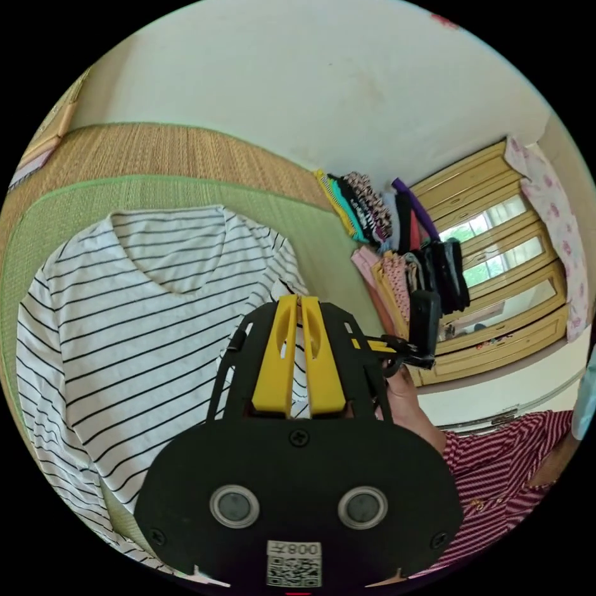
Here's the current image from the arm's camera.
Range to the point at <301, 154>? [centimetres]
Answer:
61.0 cm
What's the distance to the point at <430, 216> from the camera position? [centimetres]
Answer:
107.1 cm
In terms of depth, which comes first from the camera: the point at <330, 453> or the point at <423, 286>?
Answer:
the point at <330, 453>
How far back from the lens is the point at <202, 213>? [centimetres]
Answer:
27.5 cm
